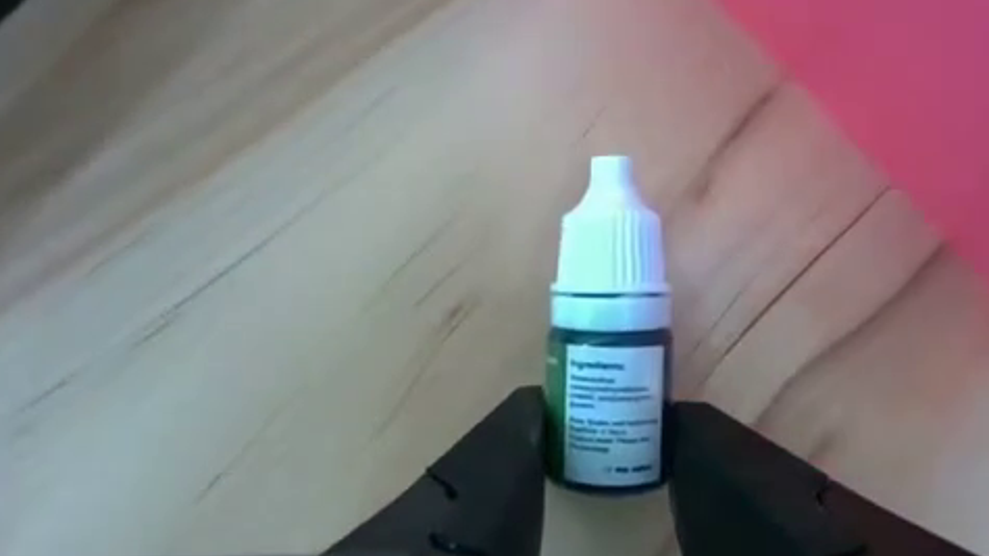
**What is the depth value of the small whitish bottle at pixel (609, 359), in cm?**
9cm

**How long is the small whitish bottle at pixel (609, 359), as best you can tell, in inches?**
2in

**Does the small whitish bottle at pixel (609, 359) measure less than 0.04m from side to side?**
yes

